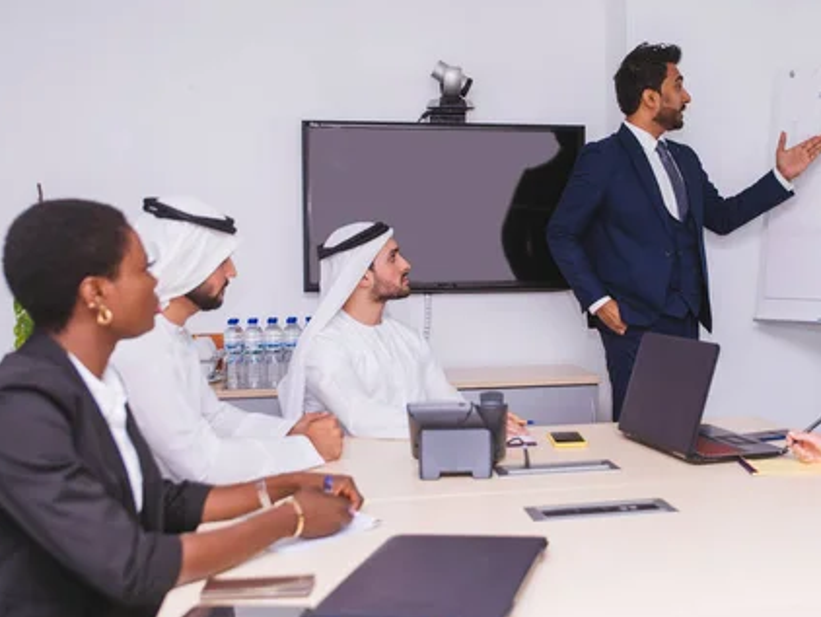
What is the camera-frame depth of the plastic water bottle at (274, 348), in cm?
421.9
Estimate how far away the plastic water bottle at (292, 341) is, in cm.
431.1
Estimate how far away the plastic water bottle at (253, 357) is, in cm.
418.8
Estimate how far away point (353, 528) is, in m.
1.782
